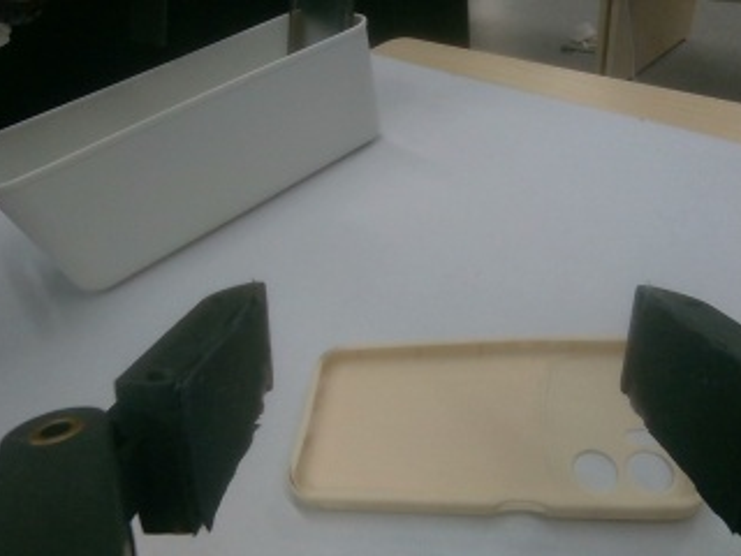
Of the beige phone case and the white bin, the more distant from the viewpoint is the white bin.
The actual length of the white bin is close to two hundred fifty-six millimetres.
